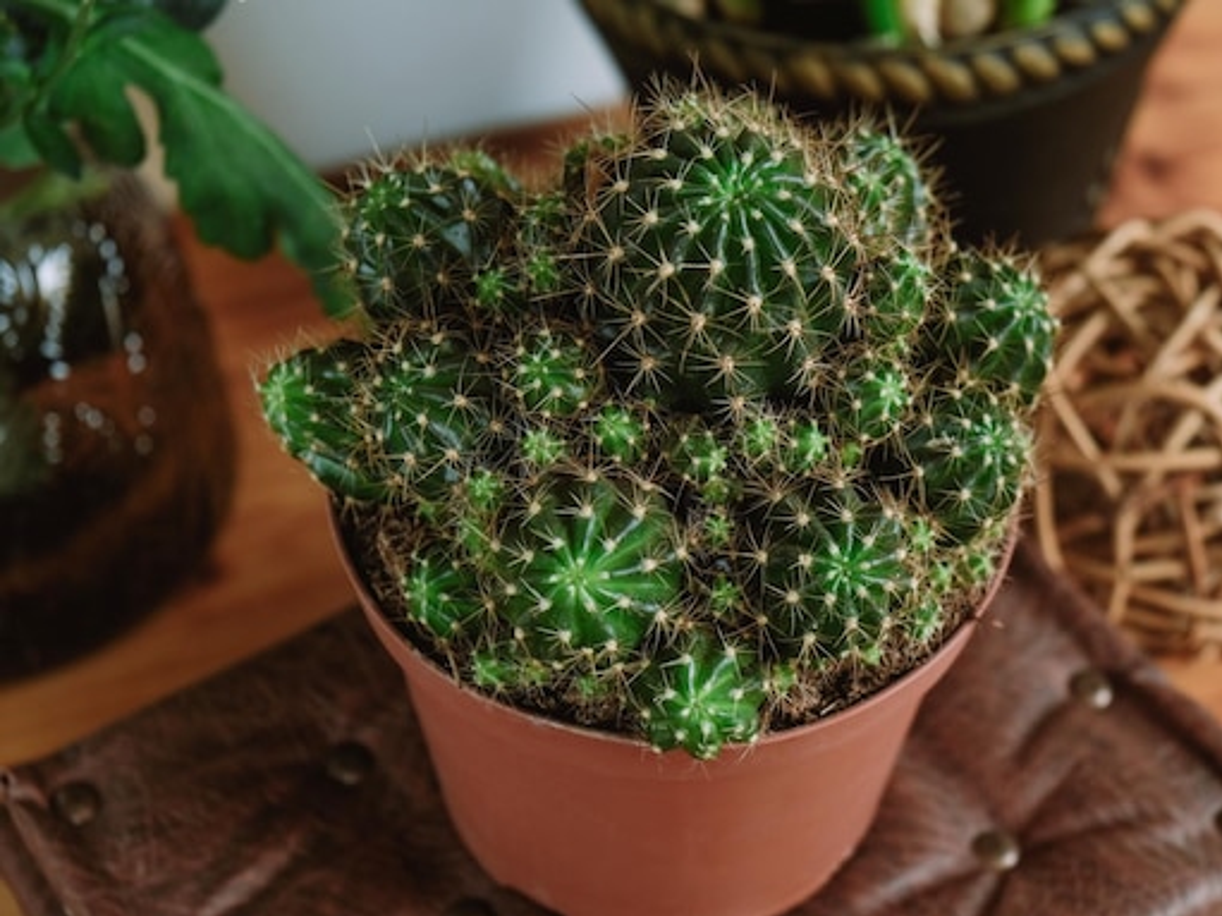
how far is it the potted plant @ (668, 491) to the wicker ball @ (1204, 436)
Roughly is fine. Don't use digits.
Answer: eight inches
